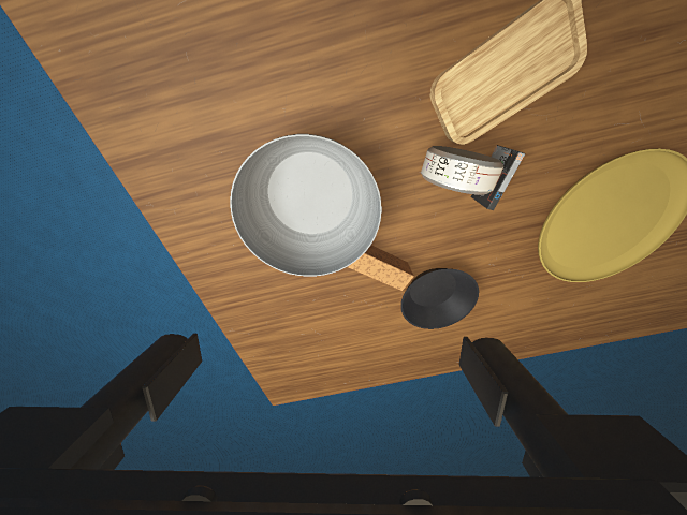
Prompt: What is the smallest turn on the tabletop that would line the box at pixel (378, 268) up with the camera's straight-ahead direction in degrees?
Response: 56

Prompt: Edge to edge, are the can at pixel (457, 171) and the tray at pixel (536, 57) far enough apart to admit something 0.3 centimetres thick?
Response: yes

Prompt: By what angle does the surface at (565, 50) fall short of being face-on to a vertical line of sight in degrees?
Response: 0

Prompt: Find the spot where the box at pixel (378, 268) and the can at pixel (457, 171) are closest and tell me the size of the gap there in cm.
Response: 12.2

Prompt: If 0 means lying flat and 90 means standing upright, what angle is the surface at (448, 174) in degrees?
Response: 41

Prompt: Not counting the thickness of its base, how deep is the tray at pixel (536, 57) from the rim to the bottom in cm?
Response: 0.8

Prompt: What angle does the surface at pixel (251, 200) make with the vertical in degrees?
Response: 28

